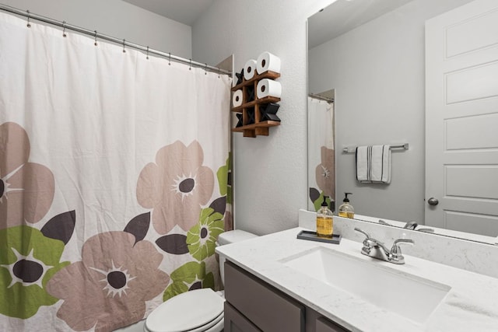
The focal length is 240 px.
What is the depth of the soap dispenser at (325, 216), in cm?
112.7
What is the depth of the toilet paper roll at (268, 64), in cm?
141.9
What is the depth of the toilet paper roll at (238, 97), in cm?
163.0
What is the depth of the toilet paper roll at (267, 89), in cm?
140.2
